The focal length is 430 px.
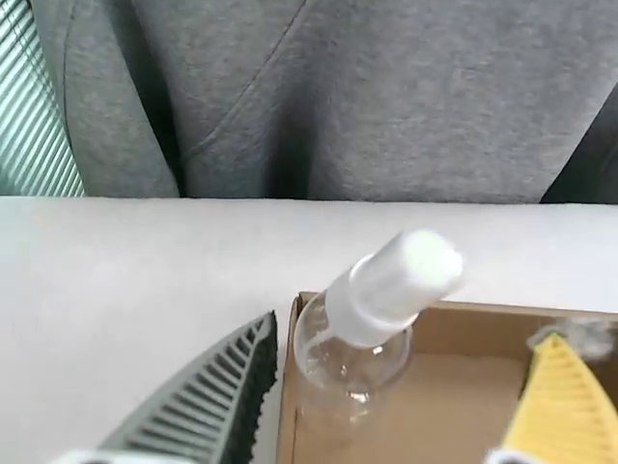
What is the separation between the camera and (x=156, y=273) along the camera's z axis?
10.65 inches

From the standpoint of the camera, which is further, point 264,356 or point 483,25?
point 483,25

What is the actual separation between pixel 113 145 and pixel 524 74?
0.840 feet

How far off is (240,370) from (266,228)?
7.30 inches

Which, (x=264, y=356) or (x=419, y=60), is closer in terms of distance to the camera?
(x=264, y=356)

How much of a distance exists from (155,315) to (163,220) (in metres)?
0.068

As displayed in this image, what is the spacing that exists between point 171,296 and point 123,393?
58mm

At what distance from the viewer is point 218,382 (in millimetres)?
101

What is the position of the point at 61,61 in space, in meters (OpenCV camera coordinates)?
(-0.145, -0.099, 0.253)

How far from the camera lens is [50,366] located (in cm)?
23.9

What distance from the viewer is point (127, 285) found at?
10.45 inches

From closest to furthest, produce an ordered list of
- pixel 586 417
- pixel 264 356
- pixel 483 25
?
1. pixel 586 417
2. pixel 264 356
3. pixel 483 25

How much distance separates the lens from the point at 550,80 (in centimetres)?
24.9

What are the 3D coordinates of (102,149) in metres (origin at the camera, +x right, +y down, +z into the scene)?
(-0.138, -0.055, 0.289)

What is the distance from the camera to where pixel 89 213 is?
0.296 metres

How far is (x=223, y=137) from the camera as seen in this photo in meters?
0.299

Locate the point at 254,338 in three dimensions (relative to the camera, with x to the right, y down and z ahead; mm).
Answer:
(-16, 29, 119)

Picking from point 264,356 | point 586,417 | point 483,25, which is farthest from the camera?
point 483,25

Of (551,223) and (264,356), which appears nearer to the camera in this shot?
(264,356)

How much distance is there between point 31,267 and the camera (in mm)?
273

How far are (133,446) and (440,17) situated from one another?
231 millimetres

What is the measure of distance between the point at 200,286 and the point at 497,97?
210mm

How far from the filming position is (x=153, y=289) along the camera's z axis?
0.867 feet
